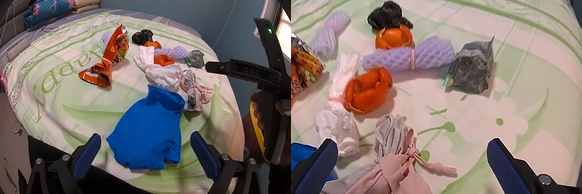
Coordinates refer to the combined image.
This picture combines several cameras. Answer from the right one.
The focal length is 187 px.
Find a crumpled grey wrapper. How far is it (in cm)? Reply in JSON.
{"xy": [471, 71], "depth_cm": 21.2}
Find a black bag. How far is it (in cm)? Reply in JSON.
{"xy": [389, 17], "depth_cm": 31.3}
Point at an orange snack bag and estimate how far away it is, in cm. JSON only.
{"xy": [292, 78], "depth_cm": 23.0}
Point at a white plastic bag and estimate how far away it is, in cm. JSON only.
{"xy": [337, 123], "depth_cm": 16.9}
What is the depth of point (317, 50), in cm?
29.3
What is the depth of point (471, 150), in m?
0.179
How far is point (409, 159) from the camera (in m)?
0.176
